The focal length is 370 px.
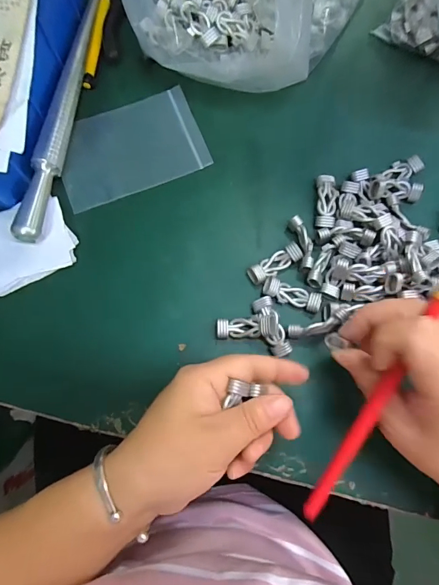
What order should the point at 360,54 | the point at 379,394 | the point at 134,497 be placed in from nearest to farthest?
the point at 134,497
the point at 379,394
the point at 360,54

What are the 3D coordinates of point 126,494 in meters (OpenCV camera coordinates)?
(-0.050, 0.108, 0.198)

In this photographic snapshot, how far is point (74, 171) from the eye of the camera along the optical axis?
0.311 metres

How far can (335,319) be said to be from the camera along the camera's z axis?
0.266 m

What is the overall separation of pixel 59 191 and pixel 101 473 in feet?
0.707

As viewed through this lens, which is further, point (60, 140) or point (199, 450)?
point (60, 140)

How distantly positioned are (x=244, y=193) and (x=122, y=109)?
5.25 inches

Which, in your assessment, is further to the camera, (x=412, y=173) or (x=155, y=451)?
(x=412, y=173)

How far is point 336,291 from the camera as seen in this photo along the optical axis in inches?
11.28

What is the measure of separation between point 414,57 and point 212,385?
14.07 inches

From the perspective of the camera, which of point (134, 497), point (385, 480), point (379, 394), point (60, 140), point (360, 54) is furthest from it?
point (360, 54)

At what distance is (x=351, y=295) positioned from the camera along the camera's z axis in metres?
0.283

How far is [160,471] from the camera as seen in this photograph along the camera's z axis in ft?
0.650

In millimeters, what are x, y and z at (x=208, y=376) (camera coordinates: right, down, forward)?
(-7, 51, 224)

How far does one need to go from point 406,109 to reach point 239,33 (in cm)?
15.8

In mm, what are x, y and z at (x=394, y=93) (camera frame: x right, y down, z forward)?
(157, -178, 332)

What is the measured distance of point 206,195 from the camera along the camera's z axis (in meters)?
0.308

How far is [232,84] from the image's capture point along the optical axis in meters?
0.309

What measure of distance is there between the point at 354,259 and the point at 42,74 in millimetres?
286

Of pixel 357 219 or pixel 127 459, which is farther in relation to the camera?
pixel 357 219

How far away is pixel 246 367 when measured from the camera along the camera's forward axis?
0.237 m

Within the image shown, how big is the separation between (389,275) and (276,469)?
0.164m

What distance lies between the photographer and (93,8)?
33.1 centimetres
